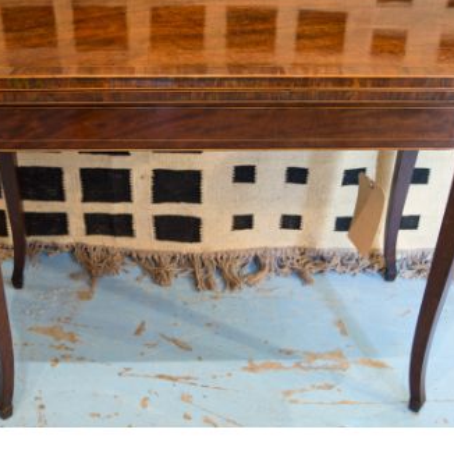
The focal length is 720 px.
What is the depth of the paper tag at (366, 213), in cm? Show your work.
Endpoints: (373, 180), (359, 254)
Actual size ≈ 11.2 cm
Apparent size = √((373 − 359)² + (254 − 180)²) = 75 px
Distance = focal length × actual size / apparent size = 720 × 11.2 / 75 = 107.5 cm
